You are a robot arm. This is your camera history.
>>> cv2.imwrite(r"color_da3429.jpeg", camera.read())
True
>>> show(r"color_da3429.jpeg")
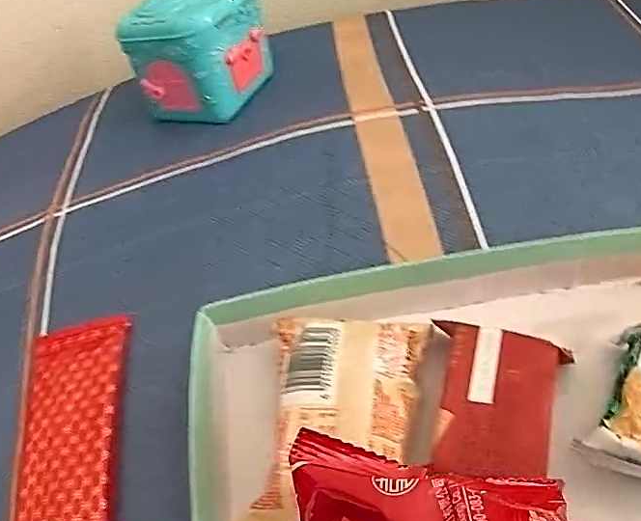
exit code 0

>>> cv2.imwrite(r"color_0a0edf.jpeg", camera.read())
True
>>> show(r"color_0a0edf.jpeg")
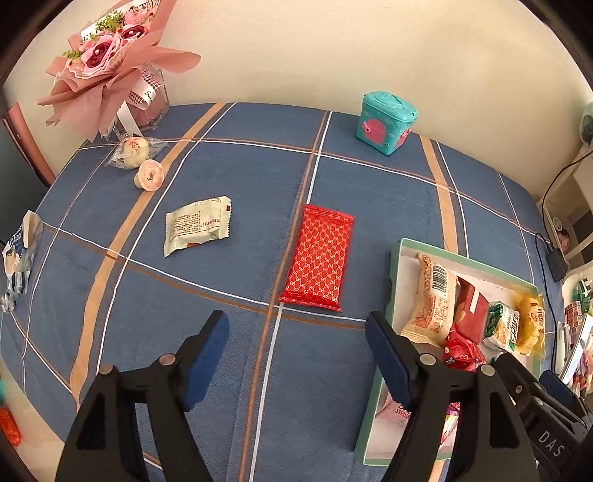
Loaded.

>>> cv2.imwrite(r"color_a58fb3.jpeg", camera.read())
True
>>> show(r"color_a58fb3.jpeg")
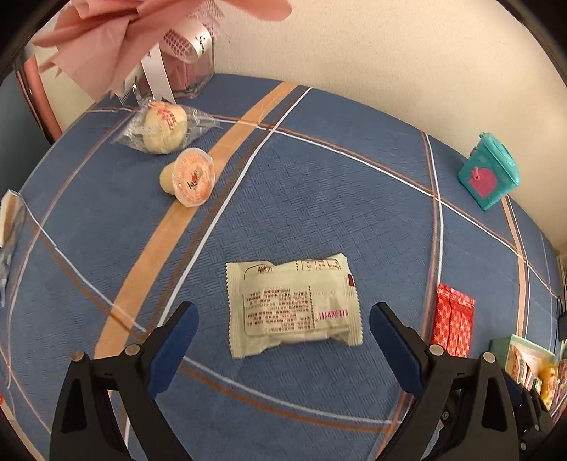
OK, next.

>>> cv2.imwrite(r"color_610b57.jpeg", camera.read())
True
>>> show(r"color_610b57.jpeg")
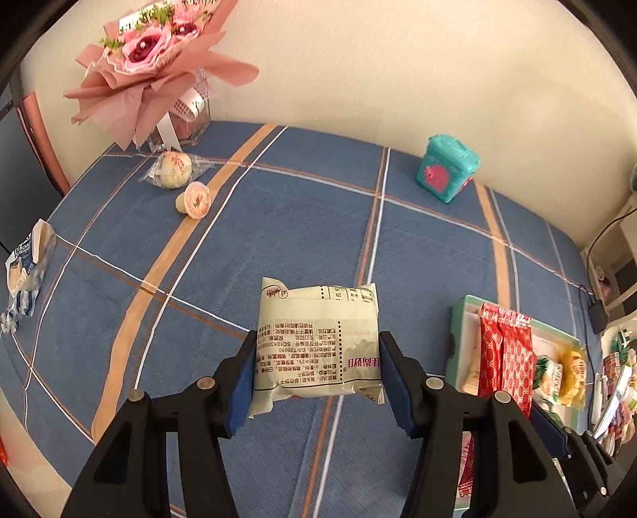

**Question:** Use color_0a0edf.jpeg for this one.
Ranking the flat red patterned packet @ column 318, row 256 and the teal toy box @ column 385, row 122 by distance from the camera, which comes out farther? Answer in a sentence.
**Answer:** I think the teal toy box.

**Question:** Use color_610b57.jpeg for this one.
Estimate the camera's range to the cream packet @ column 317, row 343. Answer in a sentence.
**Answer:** I'd say 0.102 m.

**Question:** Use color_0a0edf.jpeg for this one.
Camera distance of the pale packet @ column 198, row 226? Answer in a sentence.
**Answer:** I'd say 0.234 m.

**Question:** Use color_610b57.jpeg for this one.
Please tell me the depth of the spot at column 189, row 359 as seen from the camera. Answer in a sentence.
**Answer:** That's 0.204 m.

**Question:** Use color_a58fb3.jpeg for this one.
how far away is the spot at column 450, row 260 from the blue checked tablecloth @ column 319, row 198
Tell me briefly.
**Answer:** Looks like 0.146 m.

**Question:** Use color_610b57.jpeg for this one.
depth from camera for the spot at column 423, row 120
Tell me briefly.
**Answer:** Estimated at 0.372 m.

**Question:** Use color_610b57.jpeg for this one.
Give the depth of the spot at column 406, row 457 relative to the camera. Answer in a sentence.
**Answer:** I'd estimate 0.174 m.

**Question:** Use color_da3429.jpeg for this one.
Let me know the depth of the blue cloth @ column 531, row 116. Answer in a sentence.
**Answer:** It's 0.338 m away.

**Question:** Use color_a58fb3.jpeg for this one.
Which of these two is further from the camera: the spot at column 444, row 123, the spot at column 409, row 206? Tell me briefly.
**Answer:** Looks like the spot at column 444, row 123.

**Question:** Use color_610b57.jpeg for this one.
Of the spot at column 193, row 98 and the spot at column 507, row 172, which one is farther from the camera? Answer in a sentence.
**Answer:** The spot at column 507, row 172 sits farther back.

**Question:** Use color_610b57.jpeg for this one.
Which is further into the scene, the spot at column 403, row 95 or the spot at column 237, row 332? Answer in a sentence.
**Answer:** The farther one is the spot at column 403, row 95.

